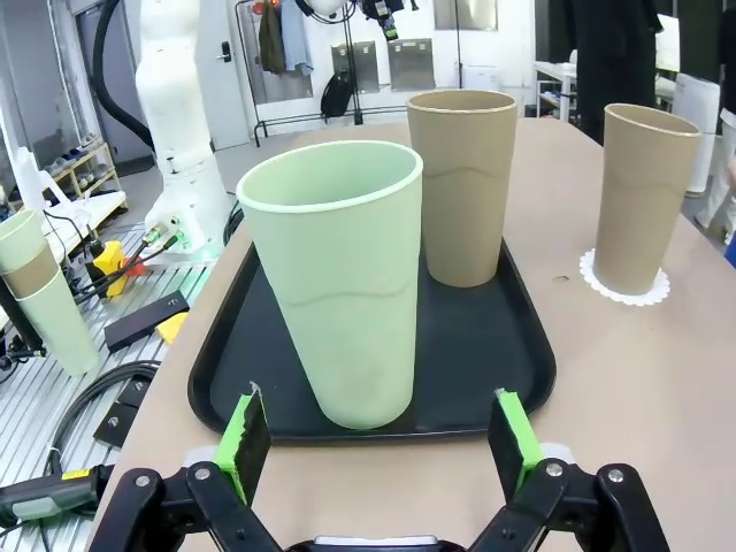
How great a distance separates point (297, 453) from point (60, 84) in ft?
13.73

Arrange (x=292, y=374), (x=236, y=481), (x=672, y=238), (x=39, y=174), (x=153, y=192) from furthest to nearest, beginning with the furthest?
(x=153, y=192)
(x=39, y=174)
(x=672, y=238)
(x=292, y=374)
(x=236, y=481)

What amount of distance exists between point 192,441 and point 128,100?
447.7 cm

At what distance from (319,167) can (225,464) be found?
0.17 metres

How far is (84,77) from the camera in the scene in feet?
10.48

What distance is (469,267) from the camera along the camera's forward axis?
13.64 inches

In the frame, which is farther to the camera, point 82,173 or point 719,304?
point 82,173

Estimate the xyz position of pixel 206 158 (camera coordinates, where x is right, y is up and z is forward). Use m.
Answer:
(-0.294, 0.231, 0.696)

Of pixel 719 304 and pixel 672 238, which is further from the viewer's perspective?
pixel 672 238

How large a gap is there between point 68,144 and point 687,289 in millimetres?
4156

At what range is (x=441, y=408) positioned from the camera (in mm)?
260

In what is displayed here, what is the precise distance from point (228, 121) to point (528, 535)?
4220mm

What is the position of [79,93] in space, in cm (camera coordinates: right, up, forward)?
(-283.7, 188.9, 310.8)

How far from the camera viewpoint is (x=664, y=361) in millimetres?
265

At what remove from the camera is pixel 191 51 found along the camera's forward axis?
58.1cm

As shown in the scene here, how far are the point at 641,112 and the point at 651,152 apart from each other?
0.246 ft

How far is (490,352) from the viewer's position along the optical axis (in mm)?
296

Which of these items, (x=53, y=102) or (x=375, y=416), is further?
(x=53, y=102)

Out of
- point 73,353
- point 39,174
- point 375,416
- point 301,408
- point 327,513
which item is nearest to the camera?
point 327,513

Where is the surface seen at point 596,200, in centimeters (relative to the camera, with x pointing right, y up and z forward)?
(29.6, 11.2, 48.5)

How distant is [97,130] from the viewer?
3476 millimetres

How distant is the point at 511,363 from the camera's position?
28.5 centimetres

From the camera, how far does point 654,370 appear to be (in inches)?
10.23
